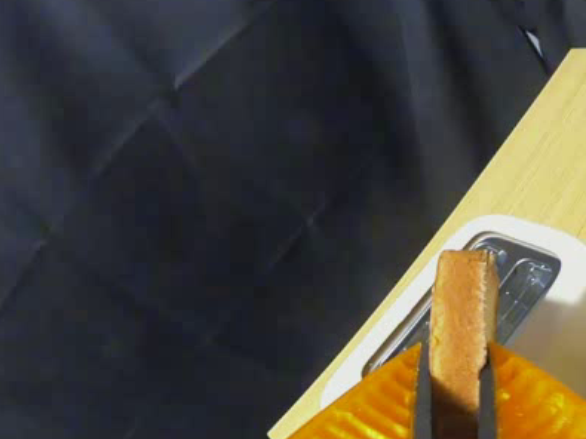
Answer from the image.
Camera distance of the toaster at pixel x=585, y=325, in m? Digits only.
0.243

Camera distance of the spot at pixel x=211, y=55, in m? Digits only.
0.813

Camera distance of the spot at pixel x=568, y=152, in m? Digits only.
0.525

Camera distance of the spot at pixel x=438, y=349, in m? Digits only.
0.133

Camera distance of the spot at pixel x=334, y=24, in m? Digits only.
0.881

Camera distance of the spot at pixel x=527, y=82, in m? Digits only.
0.932

